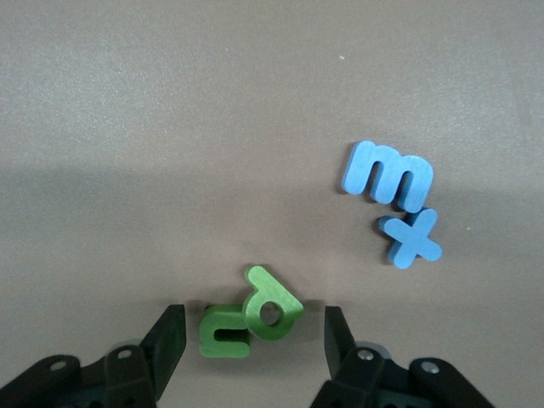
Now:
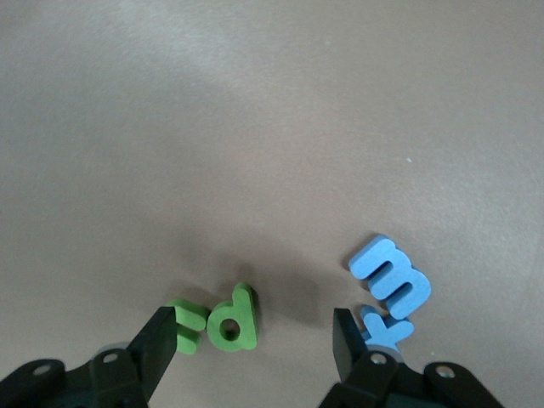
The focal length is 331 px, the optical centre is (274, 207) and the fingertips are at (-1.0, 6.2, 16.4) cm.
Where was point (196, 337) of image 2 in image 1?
[246, 338]
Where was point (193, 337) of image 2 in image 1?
[244, 339]
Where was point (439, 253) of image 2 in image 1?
[421, 130]
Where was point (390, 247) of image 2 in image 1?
[370, 147]
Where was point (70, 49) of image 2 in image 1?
out of view
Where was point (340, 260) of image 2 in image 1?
[332, 188]
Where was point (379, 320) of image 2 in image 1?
[400, 223]
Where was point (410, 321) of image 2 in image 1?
[429, 208]
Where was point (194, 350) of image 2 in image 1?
[248, 351]
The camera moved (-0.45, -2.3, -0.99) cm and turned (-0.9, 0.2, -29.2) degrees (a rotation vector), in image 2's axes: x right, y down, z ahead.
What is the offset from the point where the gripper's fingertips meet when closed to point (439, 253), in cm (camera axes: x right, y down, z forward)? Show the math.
Match in image 1: (421, 130)
Lens distortion: small
With the camera's turn undone = (421, 130) rotated by (0.9, -0.2, 29.2) degrees = (440, 206)
Disparity in y = 206 - 253 = -47 px
Pixels from centre = 206 - 207 = -1 px
Depth = (focal length * move down - pixels from centre * move ahead) / disparity = (331 * (-2.3) - (-1) * (-0.99)) / (-47) = (-761.3 - 0.99) / (-47) = -762.29 / (-47) = 16.2 cm
Right of the camera = (x - centre x) * depth / focal length = (439 - 274) * 16.2 / 331 = 8.1 cm
Down from the camera = (y - centre y) * depth / focal length = (253 - 207) * 16.2 / 331 = 2.3 cm
Offset = (right, down, depth) - fingertips = (8.1, 2.3, 16.2) - (-1.0, 6.2, 16.4) = (9.1, -3.9, -0.2) cm
Between the fingers? no
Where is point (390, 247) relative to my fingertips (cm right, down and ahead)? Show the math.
Match in image 1: (370, 147)
Lens distortion: small
With the camera's turn undone = (370, 147) rotated by (0.9, -0.2, 29.2) degrees = (387, 196)
Disparity in y = 196 - 247 = -51 px
Pixels from centre = 196 - 207 = -11 px
Depth = (focal length * move down - pixels from centre * move ahead) / disparity = (331 * (-2.3) - (-11) * (-0.99)) / (-51) = (-761.3 - 10.89) / (-51) = -772.19 / (-51) = 15.1 cm
Right of the camera = (x - centre x) * depth / focal length = (390 - 274) * 15.1 / 331 = 5.3 cm
Down from the camera = (y - centre y) * depth / focal length = (247 - 207) * 15.1 / 331 = 1.8 cm
Offset = (right, down, depth) - fingertips = (5.3, 1.8, 15.1) - (-1.0, 6.2, 16.4) = (6.3, -4.4, -1.3) cm
Between the fingers? no
